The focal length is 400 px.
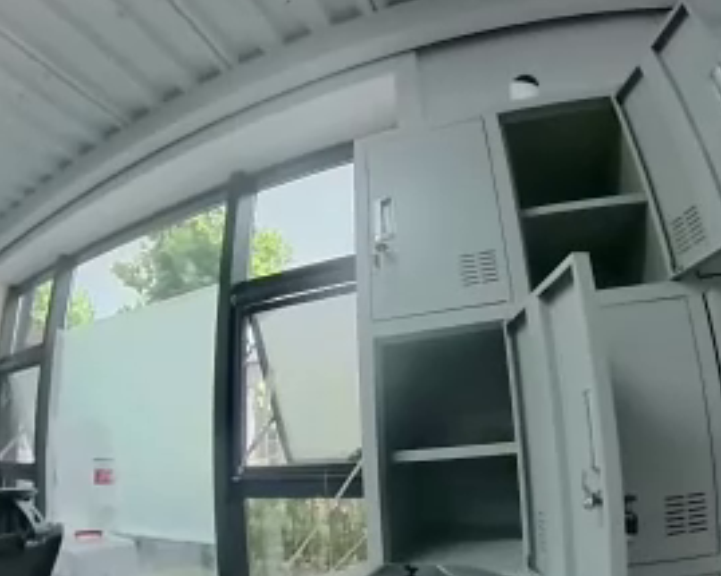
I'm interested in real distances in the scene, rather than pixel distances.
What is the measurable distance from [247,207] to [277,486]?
54.45 inches

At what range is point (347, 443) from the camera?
1.61 meters

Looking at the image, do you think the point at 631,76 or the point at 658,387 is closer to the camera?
the point at 658,387

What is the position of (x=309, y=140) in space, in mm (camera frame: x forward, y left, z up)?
(1983, 251, 719)

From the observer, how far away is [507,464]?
35.76 inches

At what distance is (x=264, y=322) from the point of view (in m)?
1.94

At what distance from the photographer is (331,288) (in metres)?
1.76

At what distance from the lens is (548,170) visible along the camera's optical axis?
931 millimetres

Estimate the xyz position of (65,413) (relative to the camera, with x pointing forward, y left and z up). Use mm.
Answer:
(2346, 1987, -750)

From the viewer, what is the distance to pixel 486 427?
3.128 ft

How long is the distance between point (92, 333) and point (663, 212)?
2941 mm

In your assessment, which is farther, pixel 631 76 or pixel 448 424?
pixel 448 424

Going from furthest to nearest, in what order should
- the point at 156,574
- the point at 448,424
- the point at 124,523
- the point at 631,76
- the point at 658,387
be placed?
the point at 124,523
the point at 156,574
the point at 448,424
the point at 631,76
the point at 658,387

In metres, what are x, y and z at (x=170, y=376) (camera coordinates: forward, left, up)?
(2.020, 1.004, -0.434)

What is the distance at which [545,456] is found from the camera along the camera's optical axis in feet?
1.64

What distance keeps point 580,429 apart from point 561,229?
505 millimetres

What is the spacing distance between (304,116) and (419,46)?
58.2cm

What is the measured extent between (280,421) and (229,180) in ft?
4.26

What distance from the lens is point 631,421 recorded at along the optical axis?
20.59 inches

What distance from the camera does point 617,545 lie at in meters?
0.30

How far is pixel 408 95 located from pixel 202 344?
147.8 cm

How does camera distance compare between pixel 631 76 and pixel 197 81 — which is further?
pixel 197 81

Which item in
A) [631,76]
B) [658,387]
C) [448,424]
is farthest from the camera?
[448,424]
